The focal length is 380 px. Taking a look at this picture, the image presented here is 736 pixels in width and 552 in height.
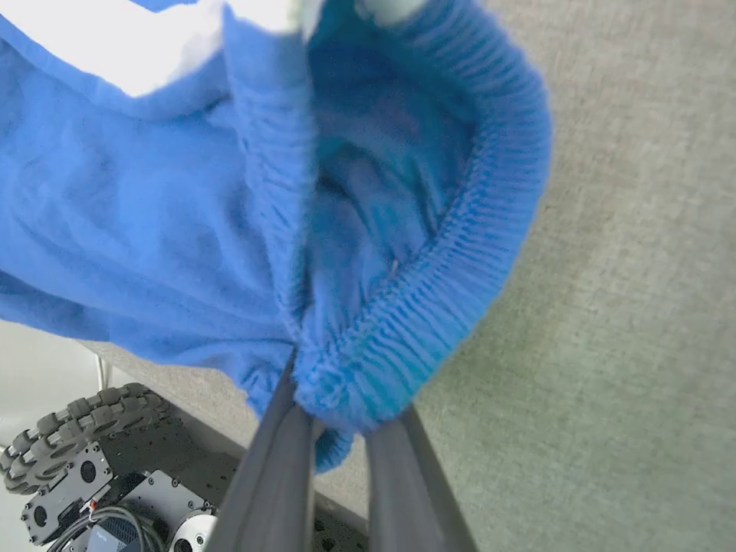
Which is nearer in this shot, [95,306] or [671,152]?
[671,152]

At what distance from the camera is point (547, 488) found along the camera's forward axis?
0.360 feet

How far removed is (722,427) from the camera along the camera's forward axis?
0.095 m

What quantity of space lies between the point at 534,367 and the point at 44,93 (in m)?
0.208

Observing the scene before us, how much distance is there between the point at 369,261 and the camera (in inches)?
3.42

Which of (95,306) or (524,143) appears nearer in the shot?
(524,143)

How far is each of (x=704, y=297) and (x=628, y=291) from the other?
1.6 centimetres

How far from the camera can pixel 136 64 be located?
4.63 inches

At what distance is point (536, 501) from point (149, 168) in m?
0.155

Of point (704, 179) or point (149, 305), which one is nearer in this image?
point (704, 179)

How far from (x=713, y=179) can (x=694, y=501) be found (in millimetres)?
82

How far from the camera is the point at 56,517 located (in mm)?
394

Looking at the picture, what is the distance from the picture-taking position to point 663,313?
0.320 feet

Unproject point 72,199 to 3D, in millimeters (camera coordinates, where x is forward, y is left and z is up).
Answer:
(117, 98, 25)

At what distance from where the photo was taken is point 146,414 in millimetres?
467

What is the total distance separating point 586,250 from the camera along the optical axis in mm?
101

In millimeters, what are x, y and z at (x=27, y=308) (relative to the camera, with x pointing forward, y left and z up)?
(141, 138, -13)

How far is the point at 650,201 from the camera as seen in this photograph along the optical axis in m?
0.097

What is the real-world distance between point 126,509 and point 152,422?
0.109m

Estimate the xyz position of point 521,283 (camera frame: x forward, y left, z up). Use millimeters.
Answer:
(107, -42, -2)

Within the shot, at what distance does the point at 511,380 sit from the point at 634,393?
0.030 m
